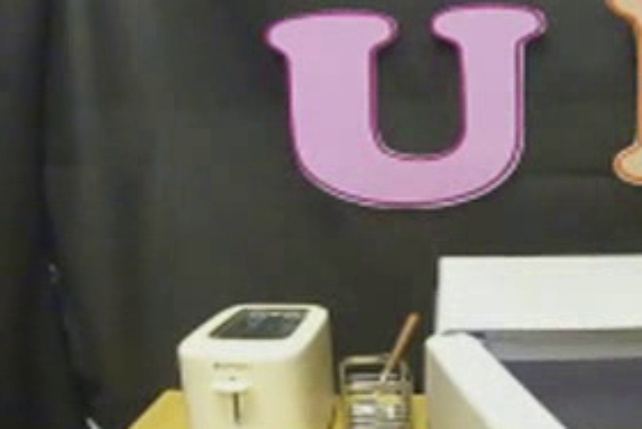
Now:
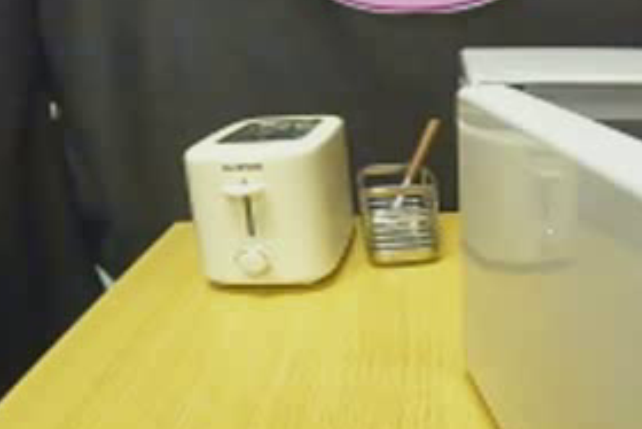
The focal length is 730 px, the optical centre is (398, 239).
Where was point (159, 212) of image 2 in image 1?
[152, 384]
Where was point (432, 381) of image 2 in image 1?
out of view
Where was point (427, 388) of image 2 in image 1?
out of view
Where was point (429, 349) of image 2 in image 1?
out of view
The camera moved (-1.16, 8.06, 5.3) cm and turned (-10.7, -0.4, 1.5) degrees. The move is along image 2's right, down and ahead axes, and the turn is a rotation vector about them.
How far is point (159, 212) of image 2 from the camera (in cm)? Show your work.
In image 1: (152, 384)
Lens distortion: too large to triangulate
Depth ≈ 92.0 cm
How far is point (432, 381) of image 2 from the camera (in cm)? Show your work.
In image 1: out of view, so can't triangulate
Depth ≈ 49.8 cm
